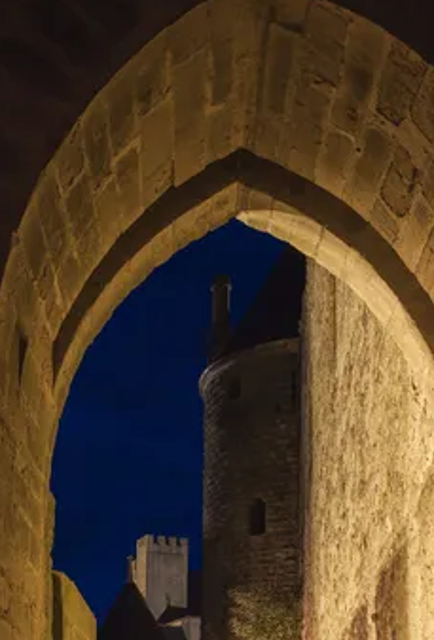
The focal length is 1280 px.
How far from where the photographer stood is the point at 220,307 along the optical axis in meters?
26.9

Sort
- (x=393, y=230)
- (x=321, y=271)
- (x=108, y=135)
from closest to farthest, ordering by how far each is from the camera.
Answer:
(x=108, y=135) → (x=393, y=230) → (x=321, y=271)

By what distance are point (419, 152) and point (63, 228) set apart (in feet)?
5.06

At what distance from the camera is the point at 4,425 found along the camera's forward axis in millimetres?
4903

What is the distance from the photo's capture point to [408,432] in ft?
26.6

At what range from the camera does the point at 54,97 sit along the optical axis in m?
4.81

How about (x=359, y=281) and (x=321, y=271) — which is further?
(x=321, y=271)

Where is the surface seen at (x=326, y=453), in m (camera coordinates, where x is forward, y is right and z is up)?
(14.55, 1.25, -1.52)

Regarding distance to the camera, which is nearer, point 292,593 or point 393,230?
point 393,230

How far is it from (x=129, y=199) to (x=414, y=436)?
2676 mm

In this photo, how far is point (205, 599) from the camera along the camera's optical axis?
22891mm

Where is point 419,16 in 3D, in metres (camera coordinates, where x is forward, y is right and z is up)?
(4.96, 0.77, 1.16)

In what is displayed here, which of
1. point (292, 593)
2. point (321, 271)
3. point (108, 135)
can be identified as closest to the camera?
point (108, 135)

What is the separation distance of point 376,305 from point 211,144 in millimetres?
1418

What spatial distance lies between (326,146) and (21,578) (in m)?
2.48

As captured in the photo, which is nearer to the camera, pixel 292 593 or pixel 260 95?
pixel 260 95

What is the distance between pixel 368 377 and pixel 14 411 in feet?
18.0

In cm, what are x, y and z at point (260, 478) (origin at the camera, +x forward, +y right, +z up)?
(2239, 76, -278)

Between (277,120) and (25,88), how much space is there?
66.7 inches

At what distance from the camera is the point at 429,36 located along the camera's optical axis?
495 cm

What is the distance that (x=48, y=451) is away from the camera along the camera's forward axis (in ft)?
20.6

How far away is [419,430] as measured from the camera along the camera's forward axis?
7.59 metres

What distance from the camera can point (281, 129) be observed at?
6250mm
